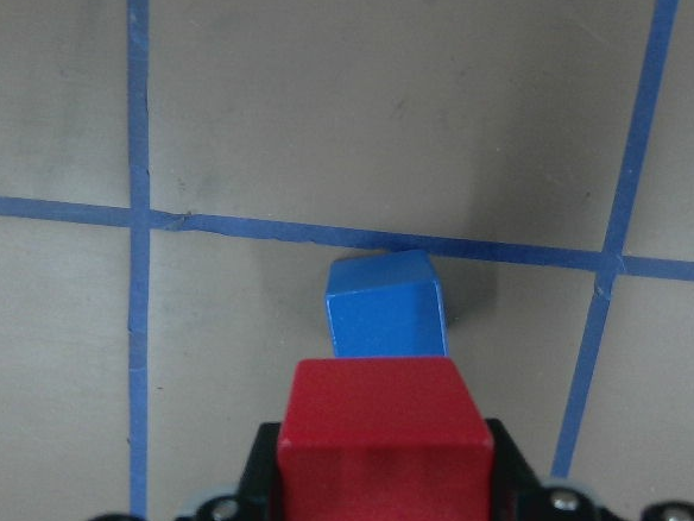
1. How much distance separates the camera from point column 540, row 58, in meters?
Around 0.252 m.
2. Between point column 168, row 93 and point column 610, row 233, what's the distance, in meters?
Straight line: 0.224 m.
3. Estimate how far from the lens point column 269, row 358 is. [meters]
Maybe 0.296 m.
4. Checking: how far is point column 410, row 343 from my camera right now, in meters?
Close to 0.238 m.
5. depth check: point column 610, row 233 beyond point column 341, row 343?
Yes
6. Give the depth of point column 118, row 126 relative to the camera. [meters]
Estimated at 0.263 m.
